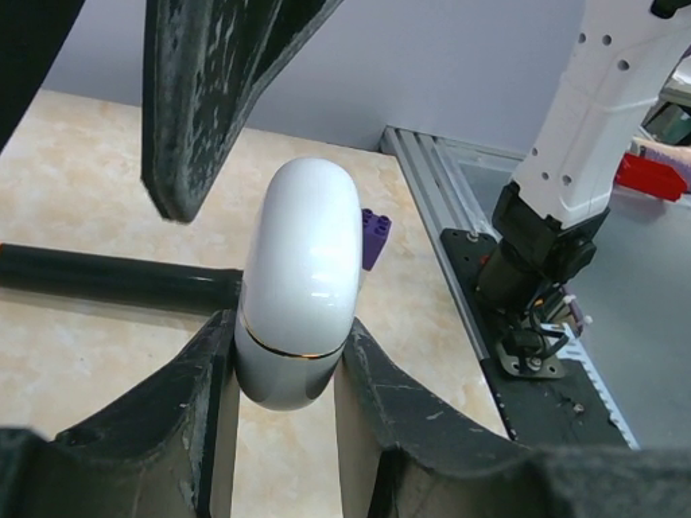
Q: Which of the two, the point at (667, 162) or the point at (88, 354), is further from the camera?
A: point at (667, 162)
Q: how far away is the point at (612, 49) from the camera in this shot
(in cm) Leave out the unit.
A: 39.0
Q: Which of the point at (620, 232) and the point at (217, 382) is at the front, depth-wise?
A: point at (217, 382)
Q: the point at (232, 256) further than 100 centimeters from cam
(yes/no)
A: no
